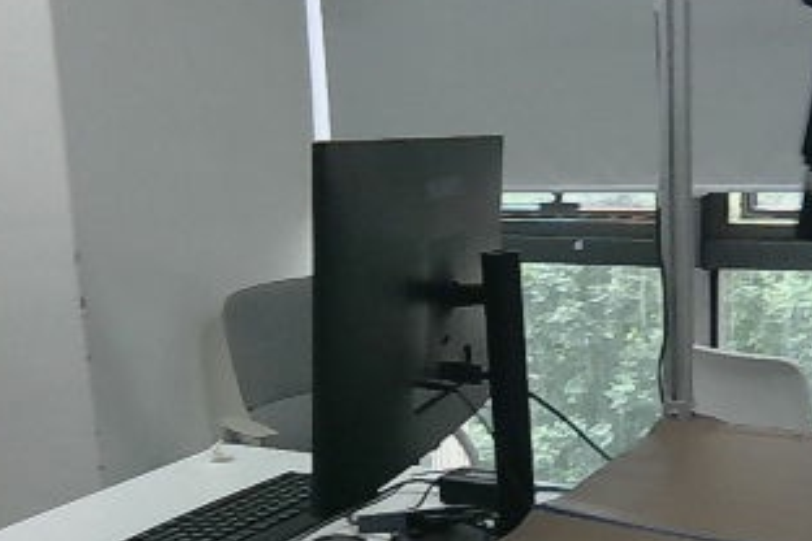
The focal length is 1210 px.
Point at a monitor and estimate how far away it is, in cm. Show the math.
Position in the image: (420, 326)
Endpoints: (422, 139), (422, 456)
Apparent span = 456 - 139 = 317 px
True span ≈ 30.8 cm
Depth = focal length · true span / apparent span = 1210 · 30.8 / 317 = 117.6 cm
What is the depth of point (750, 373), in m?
2.163
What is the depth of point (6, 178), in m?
2.207
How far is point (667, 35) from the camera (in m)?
1.361
